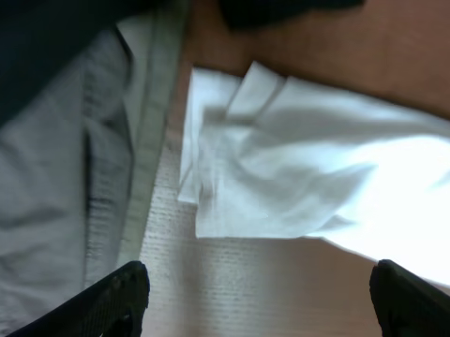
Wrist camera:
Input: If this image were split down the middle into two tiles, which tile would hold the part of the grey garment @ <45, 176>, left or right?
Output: left
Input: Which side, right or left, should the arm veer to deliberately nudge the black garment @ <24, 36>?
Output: left
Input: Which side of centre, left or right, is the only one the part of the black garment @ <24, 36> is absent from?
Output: right
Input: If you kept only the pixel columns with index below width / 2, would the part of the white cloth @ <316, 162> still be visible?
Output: no
